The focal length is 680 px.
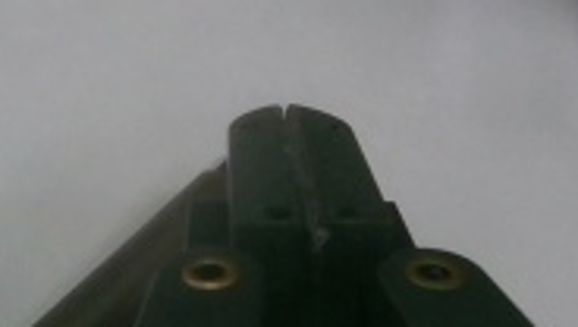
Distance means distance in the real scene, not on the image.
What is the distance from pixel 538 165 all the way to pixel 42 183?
15.7cm

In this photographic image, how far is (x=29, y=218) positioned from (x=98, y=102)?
0.044 m

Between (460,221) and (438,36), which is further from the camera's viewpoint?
(438,36)

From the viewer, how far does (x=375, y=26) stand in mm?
257

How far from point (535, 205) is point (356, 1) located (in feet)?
0.331

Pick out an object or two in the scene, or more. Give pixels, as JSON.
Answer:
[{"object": "dark-handled utensil", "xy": [102, 290]}]

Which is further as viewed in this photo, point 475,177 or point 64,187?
point 475,177

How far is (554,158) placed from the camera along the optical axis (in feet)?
0.780

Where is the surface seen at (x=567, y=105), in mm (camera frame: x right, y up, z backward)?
(101, 22, -261)

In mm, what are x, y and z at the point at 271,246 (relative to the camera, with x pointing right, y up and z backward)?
(-2, -9, -79)

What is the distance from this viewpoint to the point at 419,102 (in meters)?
0.235

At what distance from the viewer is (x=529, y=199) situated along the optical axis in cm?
21.9

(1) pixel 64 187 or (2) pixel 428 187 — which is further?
(2) pixel 428 187

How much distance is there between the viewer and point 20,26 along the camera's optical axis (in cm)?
20.0

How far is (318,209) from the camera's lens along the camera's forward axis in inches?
3.21

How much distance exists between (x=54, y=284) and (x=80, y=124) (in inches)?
1.97

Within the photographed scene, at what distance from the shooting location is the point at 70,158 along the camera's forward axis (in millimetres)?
175

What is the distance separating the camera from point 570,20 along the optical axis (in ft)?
1.002
